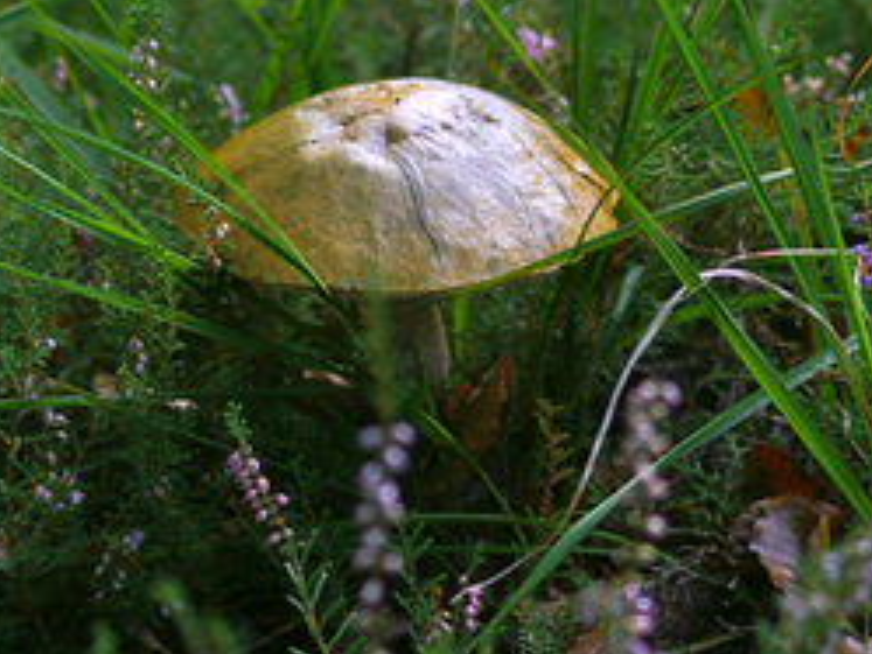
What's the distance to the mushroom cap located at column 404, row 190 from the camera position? 430 millimeters
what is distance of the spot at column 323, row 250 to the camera 426 millimeters
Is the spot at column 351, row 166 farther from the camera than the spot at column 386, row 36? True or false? False
